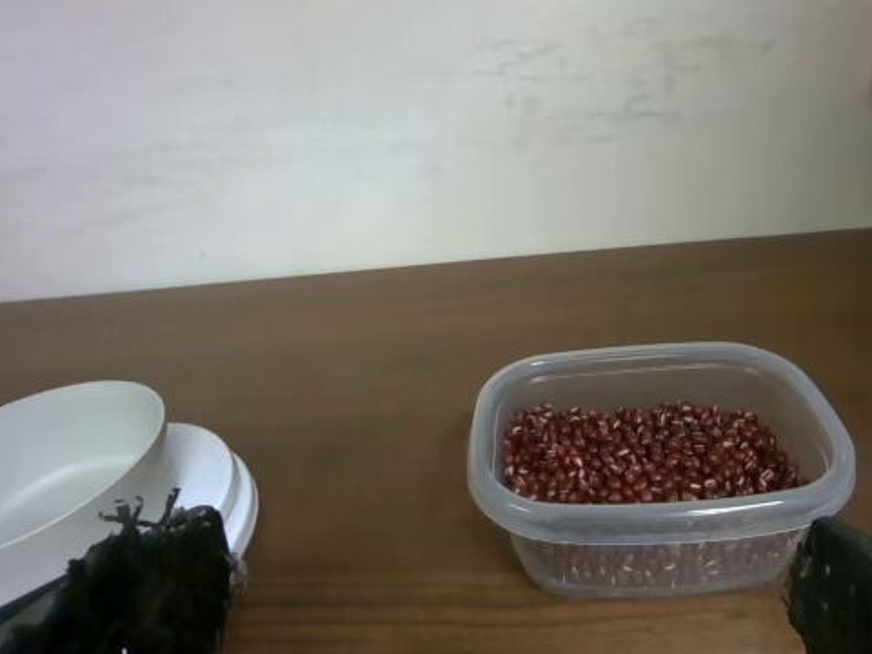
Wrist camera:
Operator: If we only count the gripper's forward direction, how far is the bowl near column 676, row 547 from the fingertips?
Robot: Estimated 0.106 meters.
Operator: Before grasping the bowl near column 676, row 547, what lateral and vertical alignment move is needed?
Robot: You'd go 0.062 meters to the right and 0.107 meters down.
